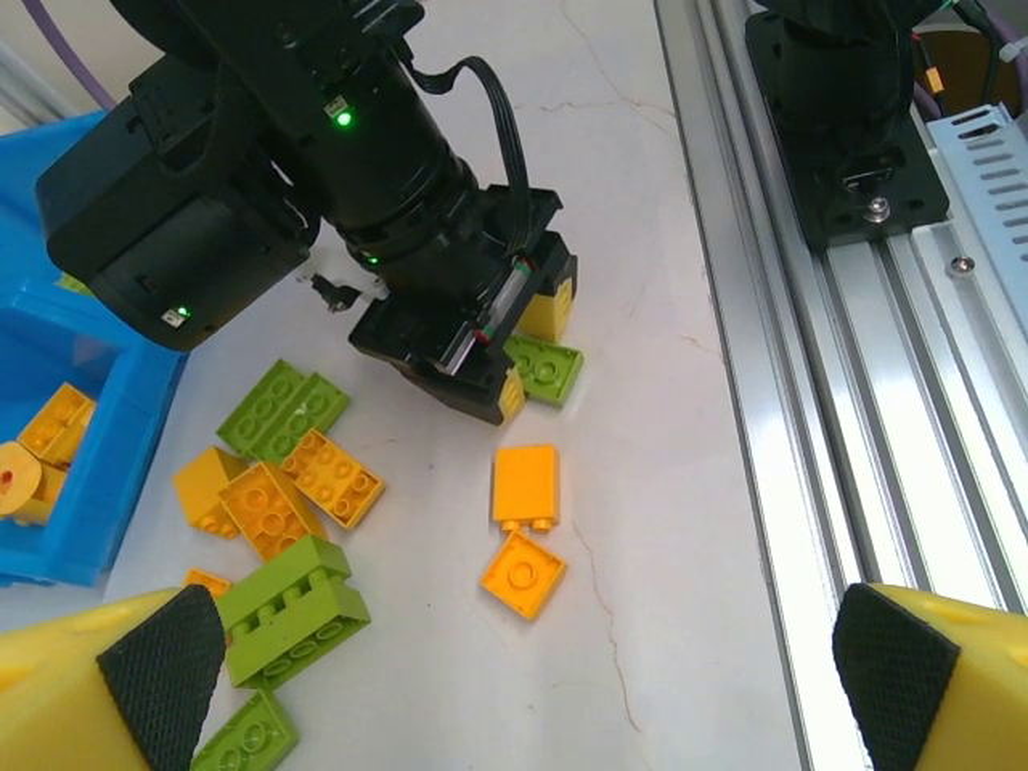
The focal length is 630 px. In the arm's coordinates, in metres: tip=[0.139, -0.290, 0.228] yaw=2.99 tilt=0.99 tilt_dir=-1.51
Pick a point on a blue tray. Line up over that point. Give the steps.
Blue tray: pixel (58, 336)
Spot straight below the gripper: (680, 695)
Gap right in the image ≈ -0.342 m
Gap up in the image ≈ 0.202 m
Image right, in the arm's axes = (cos(yaw), sin(yaw)) = (cos(2.99), sin(2.99)) = (-0.989, 0.151)
Image up, in the arm's axes = (-sin(yaw), cos(yaw)) = (-0.151, -0.989)
Move = gap right * image right + gap up * image up = -0.342 * (-0.989, 0.151) + 0.202 * (-0.151, -0.989) = (0.308, -0.251) m
Goal = tip + move = (0.139, -0.290) + (0.308, -0.251) = (0.447, -0.541) m
Distance to move = sqrt(0.308^2 + (-0.251)^2) = 0.397 m
Already lined up (within 0.02 m)? 0.397 >= 0.02, so no
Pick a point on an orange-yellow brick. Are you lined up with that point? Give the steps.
Orange-yellow brick: pixel (262, 498)
Spot straight below the gripper: (680, 695)
Gap right in the image ≈ -0.208 m
Gap up in the image ≈ 0.100 m
Image right, in the arm's axes = (cos(yaw), sin(yaw)) = (cos(2.99), sin(2.99)) = (-0.989, 0.151)
Image up, in the arm's axes = (-sin(yaw), cos(yaw)) = (-0.151, -0.989)
Move = gap right * image right + gap up * image up = -0.208 * (-0.989, 0.151) + 0.100 * (-0.151, -0.989) = (0.191, -0.130) m
Goal = tip + move = (0.139, -0.290) + (0.191, -0.130) = (0.330, -0.420) m
Distance to move = sqrt(0.191^2 + (-0.130)^2) = 0.231 m
Lined up (within 0.02 m)? 0.231 >= 0.02, so no
